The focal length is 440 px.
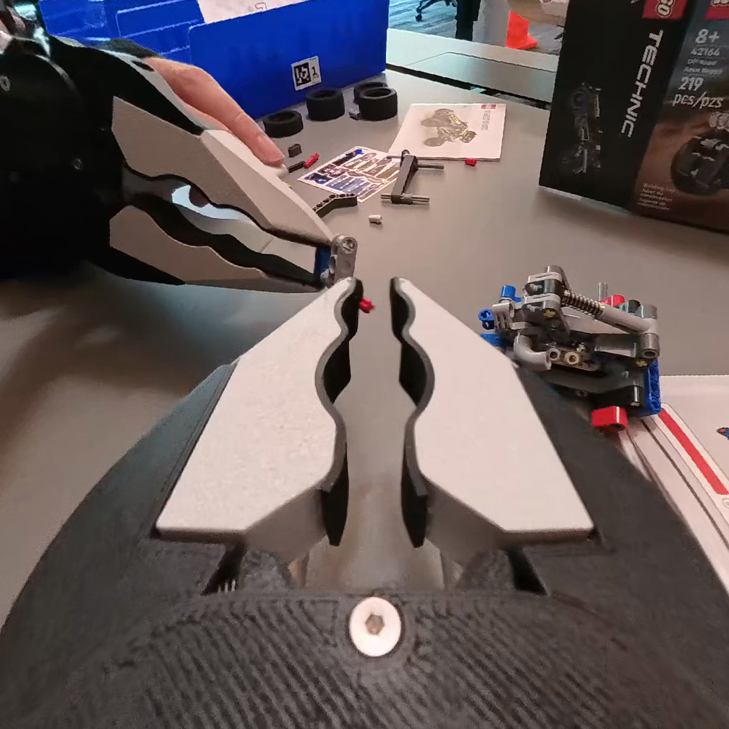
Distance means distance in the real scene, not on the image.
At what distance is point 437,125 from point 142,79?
13.62 inches

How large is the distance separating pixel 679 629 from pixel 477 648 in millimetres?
26

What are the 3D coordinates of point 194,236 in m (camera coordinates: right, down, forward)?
(-0.076, -0.059, 0.193)

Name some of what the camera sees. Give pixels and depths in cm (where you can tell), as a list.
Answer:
- blue bin (282,37): 46.0 cm
- red axle (366,304)
- grey table (474,251): 29.2 cm
- grey connector (342,254): 16.4 cm
- kit box (728,93): 22.4 cm
- sticker sheet (350,172): 38.9 cm

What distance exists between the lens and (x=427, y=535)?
0.265ft

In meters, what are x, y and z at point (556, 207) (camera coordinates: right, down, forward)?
(0.147, -0.122, 0.317)

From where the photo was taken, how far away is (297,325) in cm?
10.7

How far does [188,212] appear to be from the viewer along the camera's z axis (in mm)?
215

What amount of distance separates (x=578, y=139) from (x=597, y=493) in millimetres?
307

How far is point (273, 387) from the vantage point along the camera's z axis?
0.295ft

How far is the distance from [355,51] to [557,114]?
364mm

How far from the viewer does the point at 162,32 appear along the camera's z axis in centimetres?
54.5

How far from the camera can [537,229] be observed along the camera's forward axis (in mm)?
301

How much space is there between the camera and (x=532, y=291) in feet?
0.618

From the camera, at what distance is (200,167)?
167 mm
